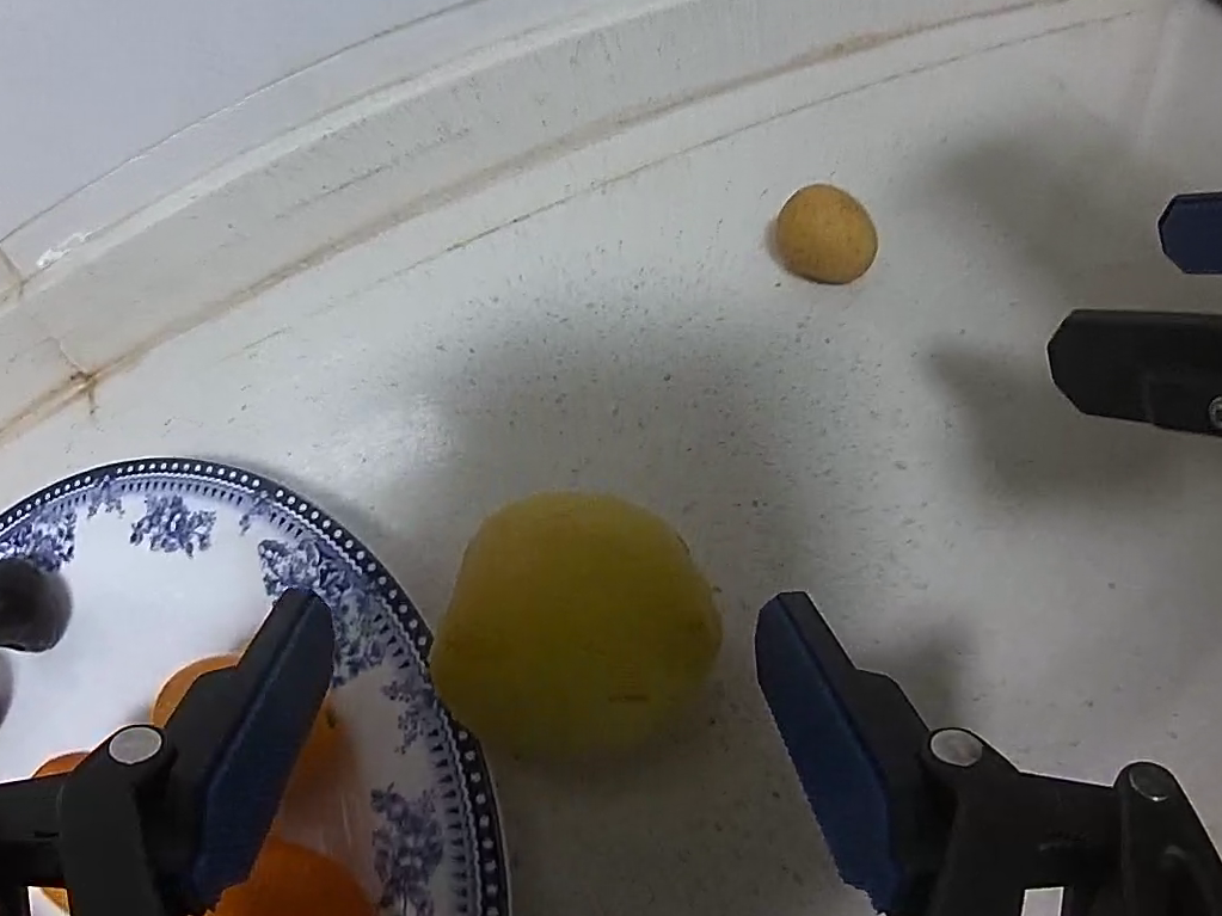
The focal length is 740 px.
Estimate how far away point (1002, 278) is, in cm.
18.4
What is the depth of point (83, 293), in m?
0.215
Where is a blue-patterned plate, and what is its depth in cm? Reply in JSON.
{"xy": [176, 557], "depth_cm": 16.9}
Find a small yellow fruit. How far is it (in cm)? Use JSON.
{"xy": [826, 233], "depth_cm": 18.0}
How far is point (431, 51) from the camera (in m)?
0.225
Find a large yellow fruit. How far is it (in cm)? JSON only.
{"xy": [581, 626], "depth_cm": 10.7}
